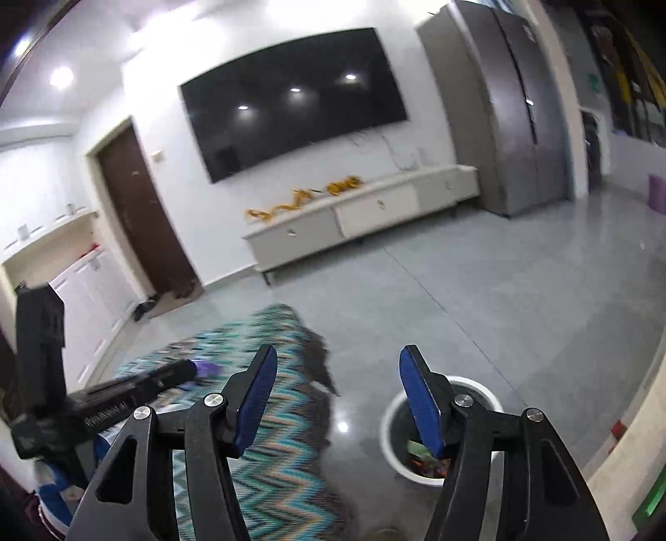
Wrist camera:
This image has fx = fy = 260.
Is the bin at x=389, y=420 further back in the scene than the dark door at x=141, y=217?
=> no
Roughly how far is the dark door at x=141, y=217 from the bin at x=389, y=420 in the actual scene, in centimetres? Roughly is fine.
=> 300
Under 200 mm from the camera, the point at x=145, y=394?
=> yes
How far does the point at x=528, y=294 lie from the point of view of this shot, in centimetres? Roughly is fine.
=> 93
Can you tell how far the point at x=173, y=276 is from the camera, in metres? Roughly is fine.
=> 2.50
